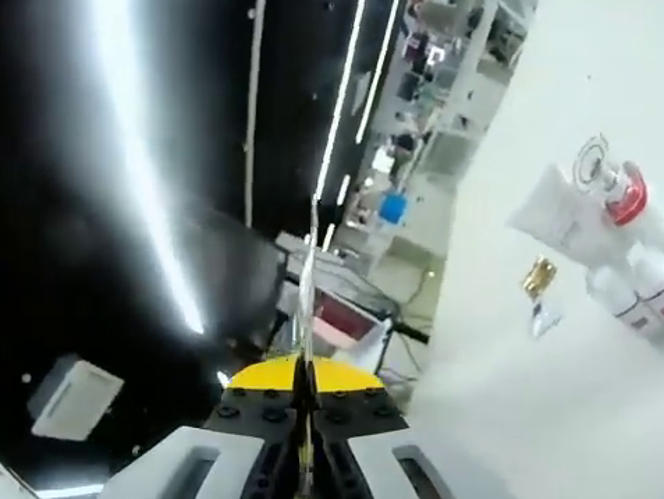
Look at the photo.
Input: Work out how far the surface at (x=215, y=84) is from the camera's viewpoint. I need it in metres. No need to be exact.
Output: 2.3
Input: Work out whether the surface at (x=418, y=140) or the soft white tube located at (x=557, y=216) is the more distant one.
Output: surface at (x=418, y=140)
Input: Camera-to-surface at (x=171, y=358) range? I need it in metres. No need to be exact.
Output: 3.1
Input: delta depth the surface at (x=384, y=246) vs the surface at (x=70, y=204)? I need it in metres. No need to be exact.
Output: 2.0
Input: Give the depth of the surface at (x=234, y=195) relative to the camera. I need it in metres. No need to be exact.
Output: 3.4
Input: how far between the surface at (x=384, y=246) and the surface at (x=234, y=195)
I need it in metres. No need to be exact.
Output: 1.9
